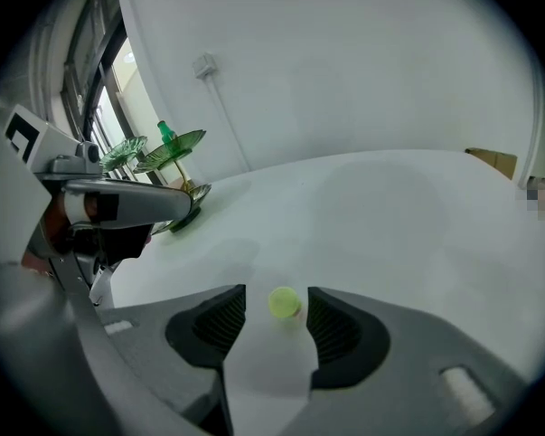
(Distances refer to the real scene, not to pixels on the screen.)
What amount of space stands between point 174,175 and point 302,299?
5.298 ft

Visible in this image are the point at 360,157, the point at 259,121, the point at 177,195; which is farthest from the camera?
the point at 259,121

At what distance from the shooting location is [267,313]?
11.3 centimetres

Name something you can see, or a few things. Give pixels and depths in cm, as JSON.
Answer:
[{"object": "small yellow-green ball", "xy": [284, 302], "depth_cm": 9.0}]

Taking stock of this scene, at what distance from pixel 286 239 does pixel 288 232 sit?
0.012 m

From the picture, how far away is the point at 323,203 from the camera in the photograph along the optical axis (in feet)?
0.699

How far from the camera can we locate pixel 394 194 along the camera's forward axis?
0.170 meters

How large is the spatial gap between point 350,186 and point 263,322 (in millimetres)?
243

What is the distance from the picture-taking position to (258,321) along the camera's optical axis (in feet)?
0.358

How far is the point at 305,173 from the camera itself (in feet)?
1.105

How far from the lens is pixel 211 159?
2.081ft

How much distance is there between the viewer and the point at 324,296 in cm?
7.9

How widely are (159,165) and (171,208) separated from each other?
0.240 m

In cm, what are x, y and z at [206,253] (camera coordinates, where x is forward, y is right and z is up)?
(21.6, -11.3, -6.1)

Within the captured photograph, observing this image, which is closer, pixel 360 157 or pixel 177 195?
pixel 177 195

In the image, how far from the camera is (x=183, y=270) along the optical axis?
0.201m

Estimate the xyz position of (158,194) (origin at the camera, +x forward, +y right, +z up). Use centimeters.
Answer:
(8.7, -8.8, 1.9)

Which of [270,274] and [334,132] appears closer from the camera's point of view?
[270,274]
